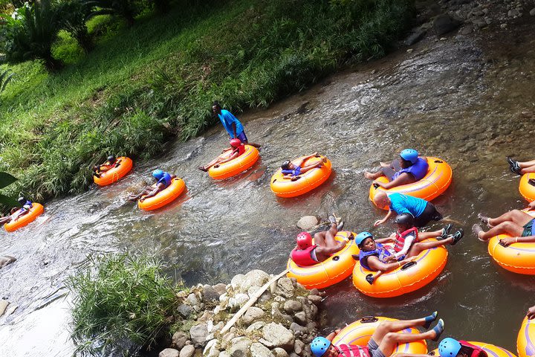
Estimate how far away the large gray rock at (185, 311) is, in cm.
624.6
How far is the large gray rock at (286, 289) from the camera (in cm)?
589.5
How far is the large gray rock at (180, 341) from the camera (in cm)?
591.4
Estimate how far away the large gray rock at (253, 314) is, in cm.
552.7
